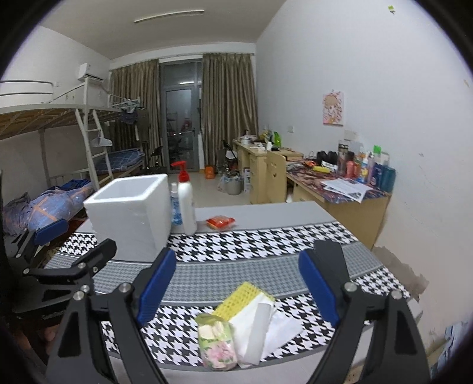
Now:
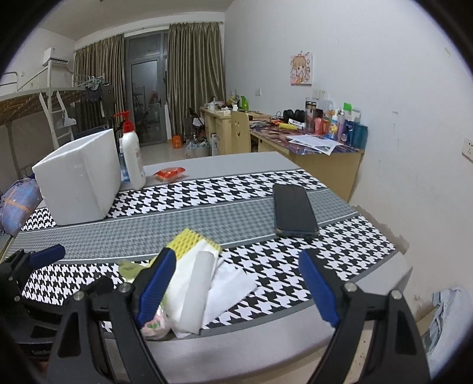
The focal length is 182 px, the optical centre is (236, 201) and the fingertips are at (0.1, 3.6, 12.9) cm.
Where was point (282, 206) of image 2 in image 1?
[322, 262]
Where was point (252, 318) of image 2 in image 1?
[298, 352]
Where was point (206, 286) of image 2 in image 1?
[264, 330]
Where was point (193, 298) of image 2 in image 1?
[255, 339]
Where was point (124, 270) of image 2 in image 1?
[200, 318]
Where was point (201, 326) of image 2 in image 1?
[260, 359]
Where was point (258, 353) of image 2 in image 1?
[301, 377]
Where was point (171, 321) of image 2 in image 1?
[237, 356]
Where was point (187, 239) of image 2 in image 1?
[248, 292]
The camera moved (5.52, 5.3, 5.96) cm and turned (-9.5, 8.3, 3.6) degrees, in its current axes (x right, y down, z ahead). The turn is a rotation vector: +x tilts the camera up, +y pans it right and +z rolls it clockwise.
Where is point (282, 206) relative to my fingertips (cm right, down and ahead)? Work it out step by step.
In image 1: (322, 262)
Lens distortion: too large to triangulate
Depth ≈ 33.3 cm
Right of the camera = (x - centre x) * depth / focal length = (282 - 236) * 33.3 / 182 = 8.4 cm
Down from the camera = (y - centre y) * depth / focal length = (206 - 201) * 33.3 / 182 = 0.9 cm
Offset = (right, down, depth) - fingertips = (8.4, 0.9, 33.3) - (0.1, 3.6, 12.9) = (8.3, -2.7, 20.4) cm
Between the fingers? no
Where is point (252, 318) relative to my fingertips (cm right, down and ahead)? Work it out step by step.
In image 1: (298, 352)
Lens distortion: too large to triangulate
Depth ≈ 17.2 cm
Right of the camera ≈ 1.7 cm
Down from the camera ≈ 13.1 cm
Offset = (right, down, depth) - fingertips = (1.7, 13.1, 17.2) - (0.1, 3.6, 12.9) = (1.6, 9.5, 4.3) cm
Between the fingers? no
